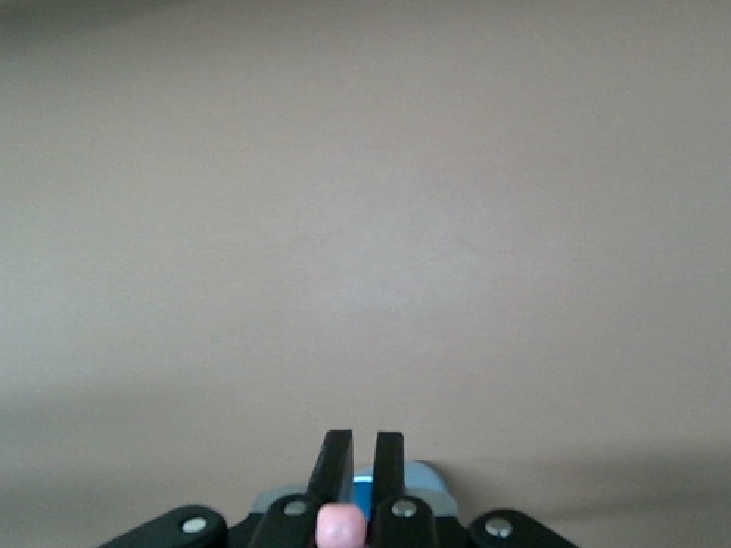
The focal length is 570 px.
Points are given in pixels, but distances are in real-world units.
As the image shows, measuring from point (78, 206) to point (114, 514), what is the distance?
275 millimetres

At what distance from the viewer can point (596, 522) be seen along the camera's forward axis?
38.3 centimetres

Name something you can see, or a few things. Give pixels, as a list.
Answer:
- blue cup (425, 478)

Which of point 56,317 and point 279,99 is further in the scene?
point 56,317

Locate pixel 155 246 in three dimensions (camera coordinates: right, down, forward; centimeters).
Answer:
(-18.4, -2.4, 51.3)

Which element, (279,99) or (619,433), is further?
(279,99)

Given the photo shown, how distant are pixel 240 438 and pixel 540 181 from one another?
310 millimetres

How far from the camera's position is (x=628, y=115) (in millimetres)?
399

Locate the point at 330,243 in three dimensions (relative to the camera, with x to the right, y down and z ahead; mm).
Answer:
(-27, -25, 462)

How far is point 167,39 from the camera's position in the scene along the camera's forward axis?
0.531 meters

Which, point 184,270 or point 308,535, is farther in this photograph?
point 184,270

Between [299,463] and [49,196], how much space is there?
0.347 m

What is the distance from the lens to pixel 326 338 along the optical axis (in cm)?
45.6

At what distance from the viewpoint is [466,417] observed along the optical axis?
1.366ft

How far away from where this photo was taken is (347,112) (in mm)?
468

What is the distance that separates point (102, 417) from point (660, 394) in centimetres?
45.2

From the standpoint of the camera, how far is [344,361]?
449 mm

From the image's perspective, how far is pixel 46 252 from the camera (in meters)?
0.549
